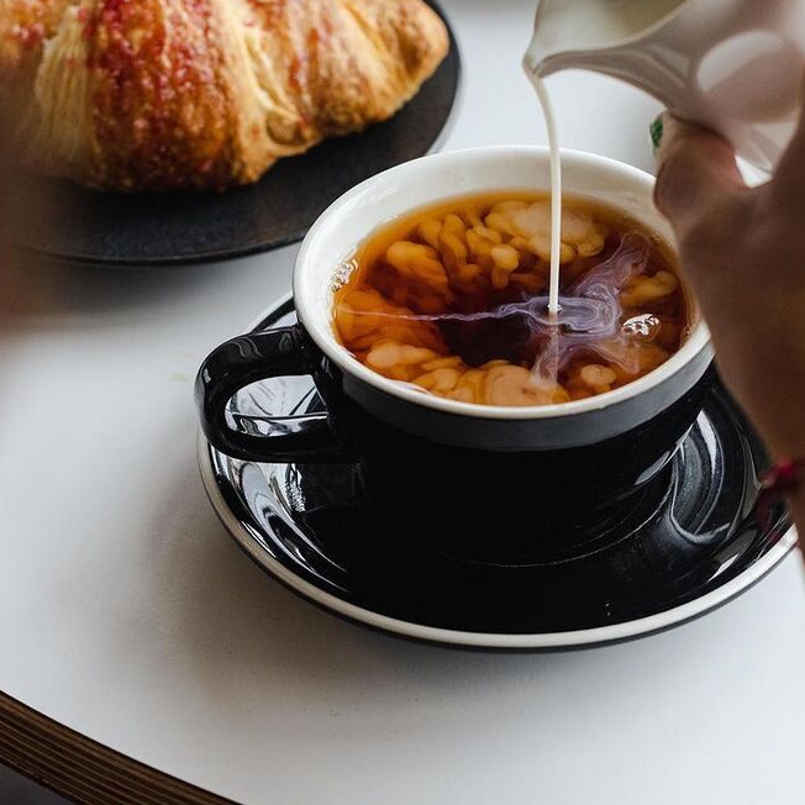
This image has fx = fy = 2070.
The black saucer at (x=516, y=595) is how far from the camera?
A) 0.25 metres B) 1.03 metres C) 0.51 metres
C) 0.51 metres

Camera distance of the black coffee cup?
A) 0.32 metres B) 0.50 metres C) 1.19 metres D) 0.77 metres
B) 0.50 metres

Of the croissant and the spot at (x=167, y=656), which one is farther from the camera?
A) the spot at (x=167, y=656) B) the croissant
B) the croissant

